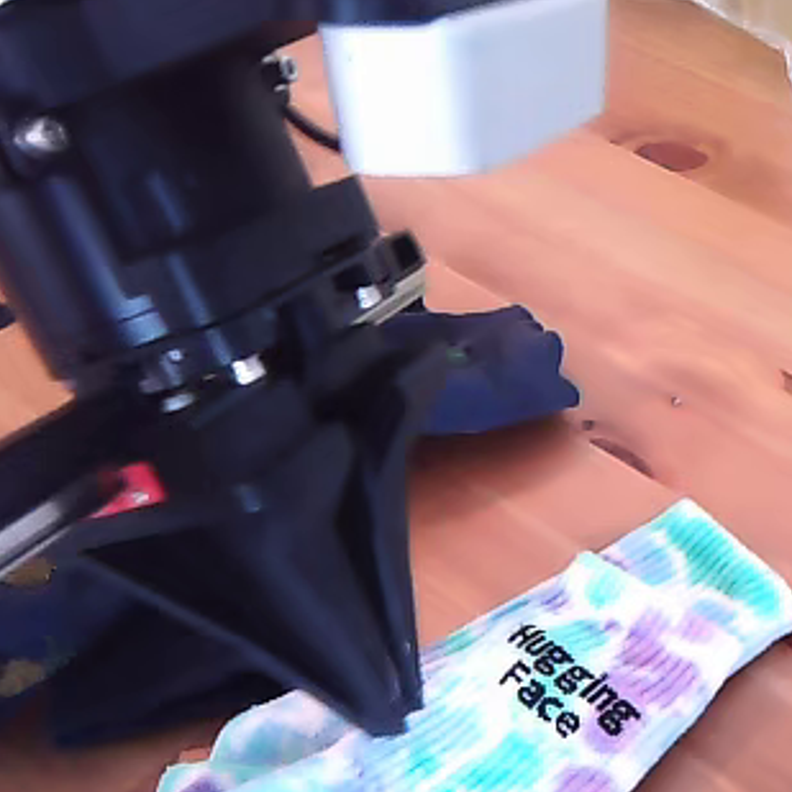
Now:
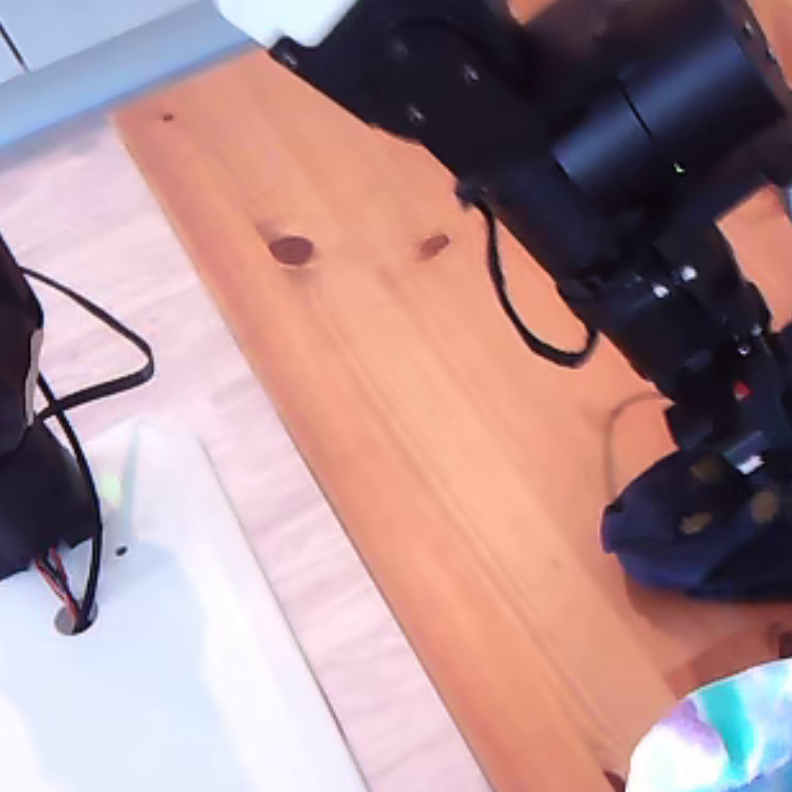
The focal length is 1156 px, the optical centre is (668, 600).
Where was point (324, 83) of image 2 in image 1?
moved
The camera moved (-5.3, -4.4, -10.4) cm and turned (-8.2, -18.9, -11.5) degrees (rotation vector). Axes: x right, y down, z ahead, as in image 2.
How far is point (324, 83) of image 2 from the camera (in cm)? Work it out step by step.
Match in image 1: it moved, so can't triangulate
Depth by eye ≈ 36.0 cm
